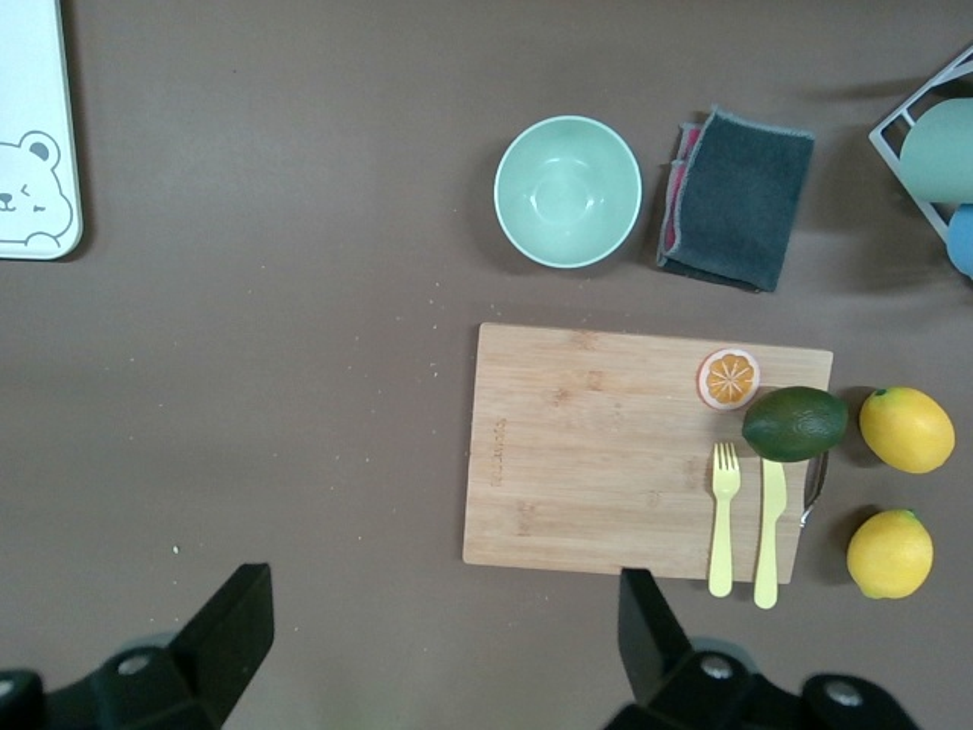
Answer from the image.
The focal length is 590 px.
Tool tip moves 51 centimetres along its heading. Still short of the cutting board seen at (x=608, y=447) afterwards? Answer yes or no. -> no
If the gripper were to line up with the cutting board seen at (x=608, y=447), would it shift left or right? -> right
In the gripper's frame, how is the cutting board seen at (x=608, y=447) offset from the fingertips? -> 12.7 centimetres right, 6.2 centimetres down, 38.8 centimetres forward
